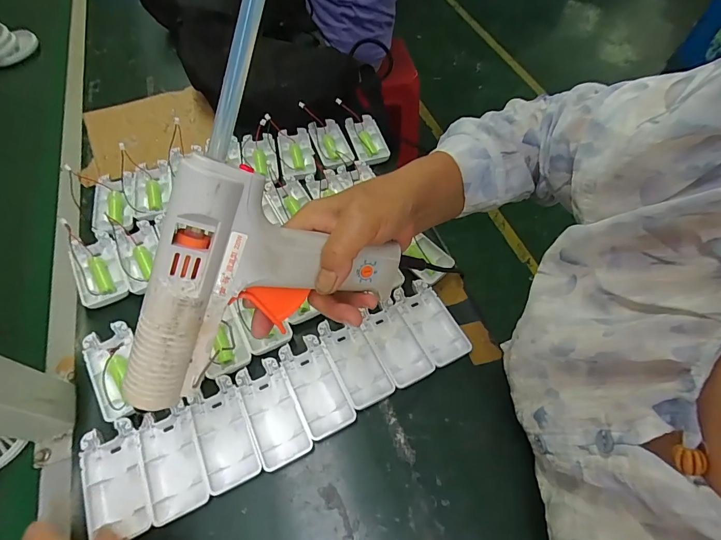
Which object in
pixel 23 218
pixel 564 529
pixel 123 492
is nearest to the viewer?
pixel 564 529

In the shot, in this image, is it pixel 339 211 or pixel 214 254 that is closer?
pixel 214 254

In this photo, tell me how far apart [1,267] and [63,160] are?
0.16m

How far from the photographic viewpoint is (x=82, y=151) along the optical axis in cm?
51.8

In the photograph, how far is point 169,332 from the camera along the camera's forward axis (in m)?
0.24

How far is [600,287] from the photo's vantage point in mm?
265

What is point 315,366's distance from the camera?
0.39 meters

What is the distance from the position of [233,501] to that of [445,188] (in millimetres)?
316

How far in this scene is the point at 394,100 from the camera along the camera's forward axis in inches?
44.17

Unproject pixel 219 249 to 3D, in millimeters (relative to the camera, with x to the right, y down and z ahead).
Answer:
(-87, -13, 239)

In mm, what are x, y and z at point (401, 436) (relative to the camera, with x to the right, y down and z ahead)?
(38, 155, 360)

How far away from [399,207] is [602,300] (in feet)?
0.50

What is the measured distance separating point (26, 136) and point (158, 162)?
215mm

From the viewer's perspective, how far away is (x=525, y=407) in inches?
12.97

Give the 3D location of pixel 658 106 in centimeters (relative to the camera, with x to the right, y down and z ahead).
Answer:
(18.6, -10.3, 24.2)

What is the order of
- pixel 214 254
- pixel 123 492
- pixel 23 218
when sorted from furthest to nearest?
pixel 23 218
pixel 123 492
pixel 214 254

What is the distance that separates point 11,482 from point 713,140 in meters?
0.57

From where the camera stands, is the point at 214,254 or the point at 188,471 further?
the point at 188,471

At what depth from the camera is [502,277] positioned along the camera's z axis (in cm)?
134.5

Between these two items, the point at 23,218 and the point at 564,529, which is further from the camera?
the point at 23,218

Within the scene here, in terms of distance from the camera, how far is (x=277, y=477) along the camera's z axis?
337mm

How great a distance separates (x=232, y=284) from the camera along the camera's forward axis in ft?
0.83

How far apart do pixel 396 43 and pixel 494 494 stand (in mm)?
1094
